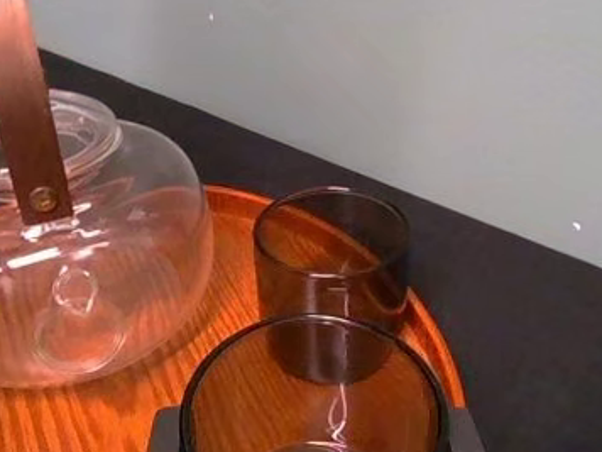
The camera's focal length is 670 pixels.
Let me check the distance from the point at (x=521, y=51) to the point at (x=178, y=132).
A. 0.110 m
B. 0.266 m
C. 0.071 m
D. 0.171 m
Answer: B. 0.266 m
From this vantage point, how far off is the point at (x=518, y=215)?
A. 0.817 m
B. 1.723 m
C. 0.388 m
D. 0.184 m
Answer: C. 0.388 m
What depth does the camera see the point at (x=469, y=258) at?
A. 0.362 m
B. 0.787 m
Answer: A. 0.362 m
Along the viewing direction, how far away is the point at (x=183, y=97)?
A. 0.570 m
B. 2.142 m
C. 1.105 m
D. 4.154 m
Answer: A. 0.570 m
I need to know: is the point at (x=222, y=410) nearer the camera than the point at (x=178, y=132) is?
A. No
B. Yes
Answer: B. Yes
